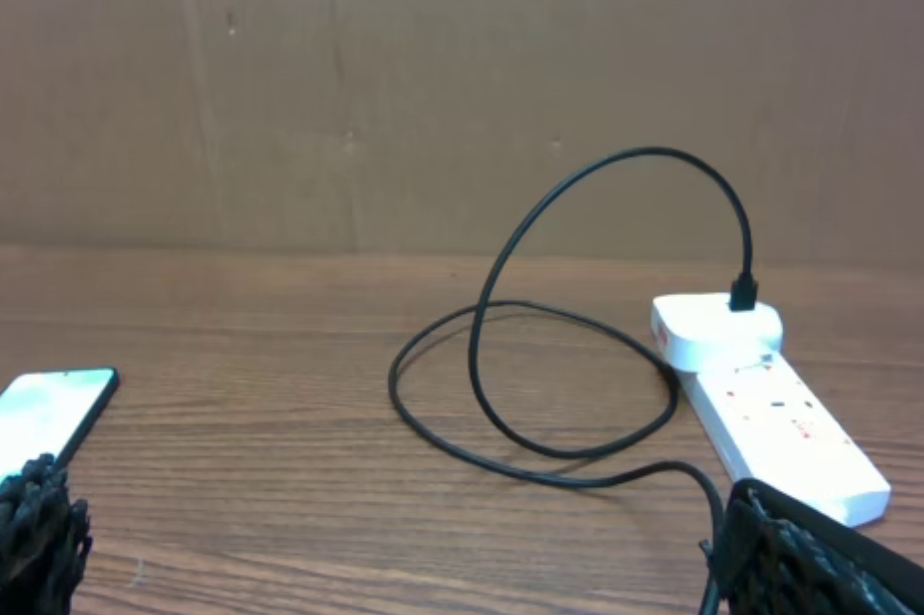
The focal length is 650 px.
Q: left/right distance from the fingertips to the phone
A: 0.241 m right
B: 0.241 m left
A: B
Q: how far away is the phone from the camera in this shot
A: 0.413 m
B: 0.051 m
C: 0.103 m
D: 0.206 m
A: A
